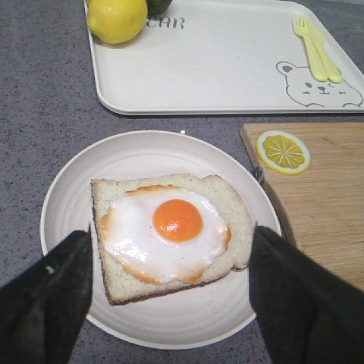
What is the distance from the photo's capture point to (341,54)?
56.5 cm

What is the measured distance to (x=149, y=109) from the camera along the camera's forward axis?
0.40 metres

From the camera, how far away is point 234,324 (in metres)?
0.28

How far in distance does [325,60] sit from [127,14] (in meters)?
0.30

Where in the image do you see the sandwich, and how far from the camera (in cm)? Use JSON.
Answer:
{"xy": [170, 231], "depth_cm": 30.2}

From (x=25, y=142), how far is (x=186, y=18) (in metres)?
0.33

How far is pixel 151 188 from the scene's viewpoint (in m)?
0.33

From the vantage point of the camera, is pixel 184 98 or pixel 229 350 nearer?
pixel 229 350

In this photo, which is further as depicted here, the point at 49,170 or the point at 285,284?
the point at 49,170

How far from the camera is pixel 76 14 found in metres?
0.50

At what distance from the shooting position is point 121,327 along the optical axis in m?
0.26

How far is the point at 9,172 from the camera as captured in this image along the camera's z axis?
332 mm

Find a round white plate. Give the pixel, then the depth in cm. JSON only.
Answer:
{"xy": [176, 322], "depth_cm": 28.2}

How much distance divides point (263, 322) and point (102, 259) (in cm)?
19.7

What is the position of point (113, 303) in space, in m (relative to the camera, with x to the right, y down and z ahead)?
(-0.050, 0.089, 0.275)

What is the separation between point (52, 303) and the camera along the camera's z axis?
0.08 m

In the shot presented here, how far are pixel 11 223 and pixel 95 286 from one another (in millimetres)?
90

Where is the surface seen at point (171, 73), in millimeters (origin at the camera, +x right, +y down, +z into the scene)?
(-13, -136, 464)

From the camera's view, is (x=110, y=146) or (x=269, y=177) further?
(x=269, y=177)
